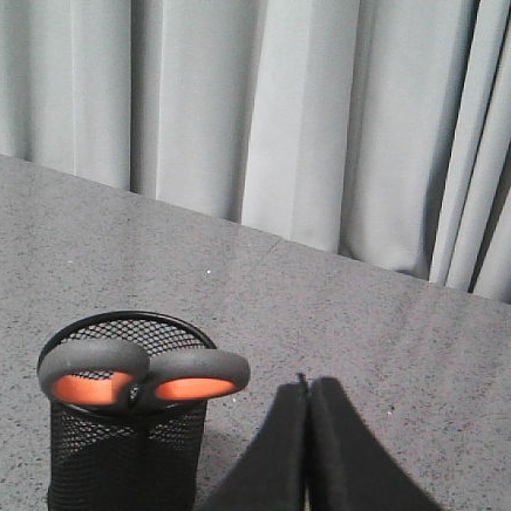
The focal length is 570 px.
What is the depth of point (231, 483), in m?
0.077
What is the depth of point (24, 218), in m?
0.624
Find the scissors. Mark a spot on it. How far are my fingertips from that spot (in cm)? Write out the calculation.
Where the fingertips would meet: at (313, 424), depth ≈ 11.7 cm
Scissors: at (73, 377), depth ≈ 24.3 cm
Forward = object depth - fingertip depth = 24.3 - 11.7 = 12.6 cm
Right of the fingertips ≈ -10.0 cm
Down from the fingertips ≈ 1.4 cm
Total distance = sqrt(forward^2 + right^2 + down^2) = sqrt(12.6^2 + (-10.0)^2 + 1.4^2) = 16.1 cm
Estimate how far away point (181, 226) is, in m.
0.681
